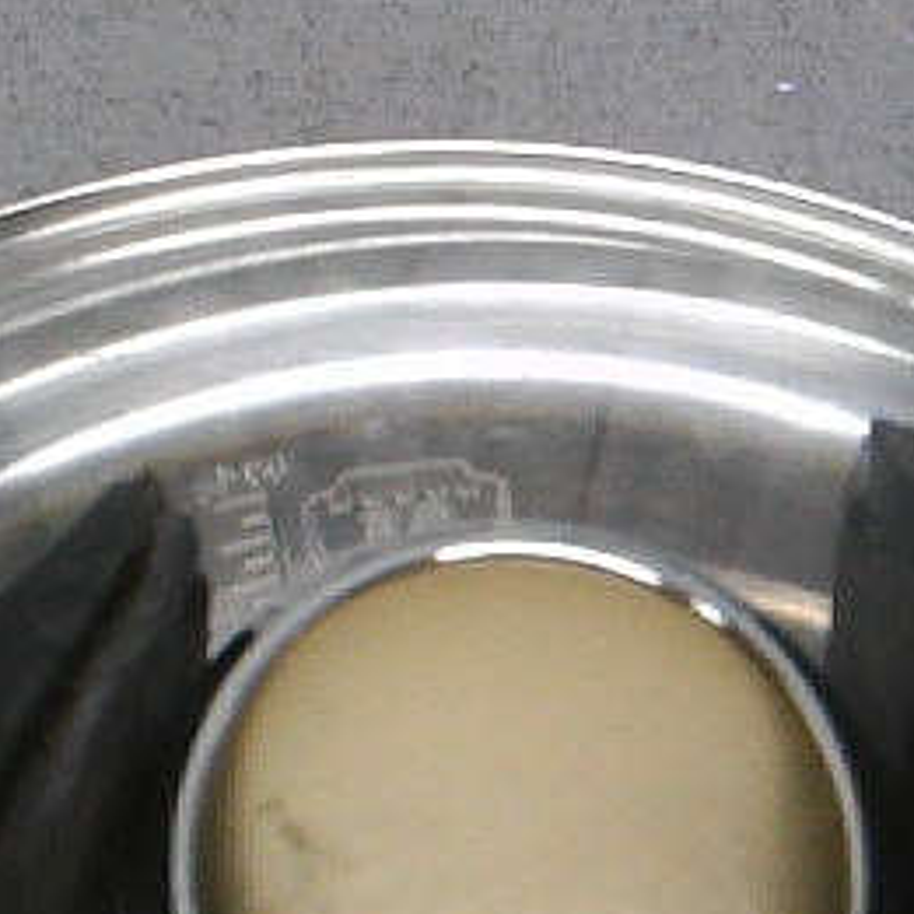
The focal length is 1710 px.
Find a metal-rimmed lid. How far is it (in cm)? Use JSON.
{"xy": [523, 814], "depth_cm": 9.7}
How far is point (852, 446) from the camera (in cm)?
20.7
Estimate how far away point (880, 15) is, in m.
0.497
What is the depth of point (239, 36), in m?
0.480
